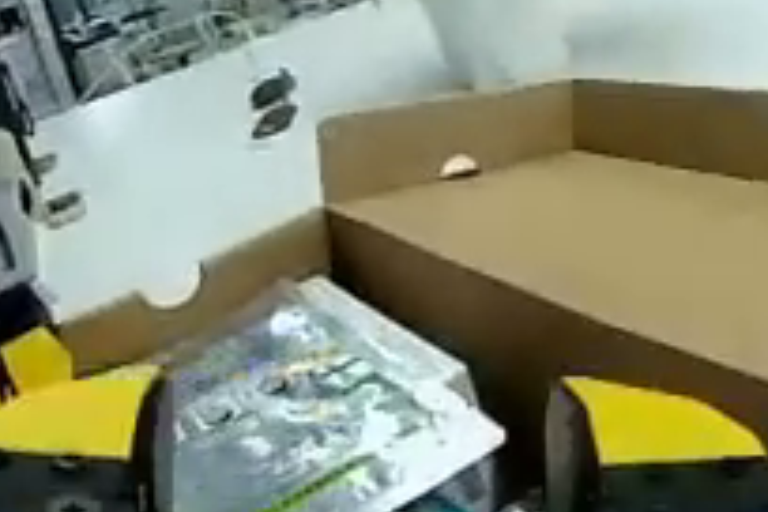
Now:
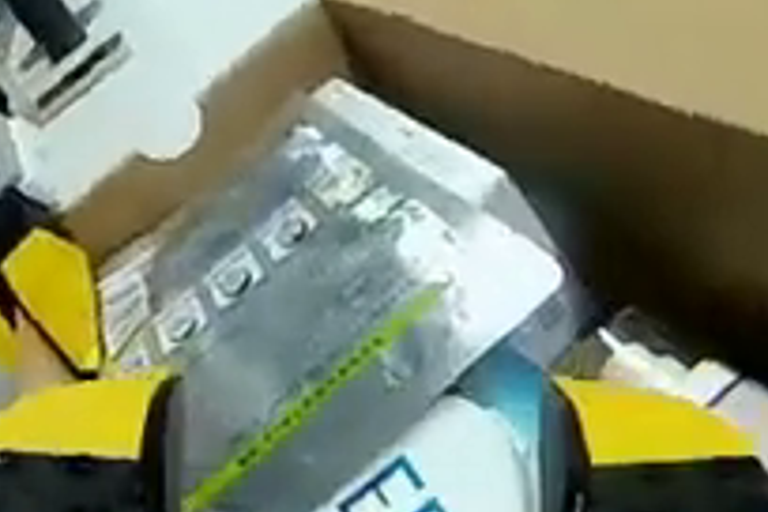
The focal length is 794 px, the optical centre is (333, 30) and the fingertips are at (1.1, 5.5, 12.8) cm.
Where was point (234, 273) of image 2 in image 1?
[216, 407]
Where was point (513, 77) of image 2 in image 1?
[476, 292]
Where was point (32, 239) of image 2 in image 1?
[34, 333]
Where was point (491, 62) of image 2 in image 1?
[460, 277]
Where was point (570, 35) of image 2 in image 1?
[531, 271]
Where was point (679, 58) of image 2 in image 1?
[618, 294]
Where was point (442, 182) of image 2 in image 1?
[410, 365]
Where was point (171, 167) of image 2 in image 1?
[166, 314]
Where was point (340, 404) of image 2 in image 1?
[309, 509]
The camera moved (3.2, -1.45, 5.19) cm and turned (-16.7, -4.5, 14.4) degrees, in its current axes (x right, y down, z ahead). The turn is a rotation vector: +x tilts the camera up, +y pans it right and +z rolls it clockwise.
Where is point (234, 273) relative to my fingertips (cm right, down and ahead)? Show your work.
In image 1: (216, 407)
Lens distortion: too large to triangulate
Depth ~ 22.0 cm
Right of the camera ~ -2.9 cm
Down from the camera ~ 7.0 cm
Offset = (right, down, depth) - fingertips = (-2.9, 7.0, 22.0) - (1.1, 5.5, 12.8) = (-4.0, 1.5, 9.2) cm
If I closed now, would that point be between the fingertips? no
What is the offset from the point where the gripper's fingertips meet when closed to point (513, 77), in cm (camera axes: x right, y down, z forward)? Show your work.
In image 1: (476, 292)
Lens distortion: too large to triangulate
Depth ~ 19.0 cm
Right of the camera = (x - centre x) * depth / focal length = (513 - 333) * 19.0 / 794 = 4.3 cm
Down from the camera = (y - centre y) * depth / focal length = (77 - 30) * 19.0 / 794 = 1.1 cm
Offset = (right, down, depth) - fingertips = (4.3, 1.1, 19.0) - (1.1, 5.5, 12.8) = (3.2, -4.4, 6.2) cm
If I closed now, would that point be between the fingertips? no
